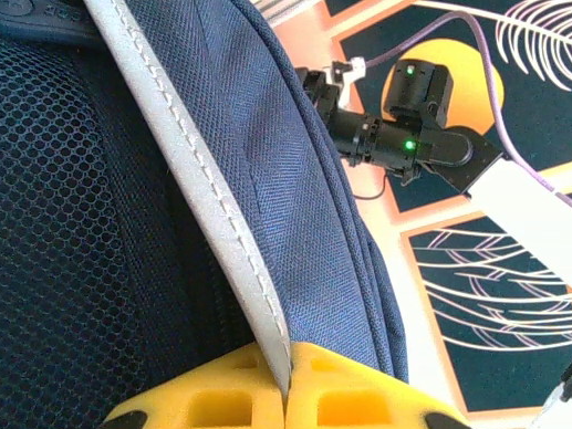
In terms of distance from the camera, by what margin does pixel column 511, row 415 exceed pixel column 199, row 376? about 63.6 cm
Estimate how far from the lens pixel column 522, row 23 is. about 62.6 cm
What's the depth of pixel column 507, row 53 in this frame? about 64.0 cm
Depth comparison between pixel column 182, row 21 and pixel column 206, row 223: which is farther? pixel column 182, row 21
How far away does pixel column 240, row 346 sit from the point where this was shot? about 9.7 cm
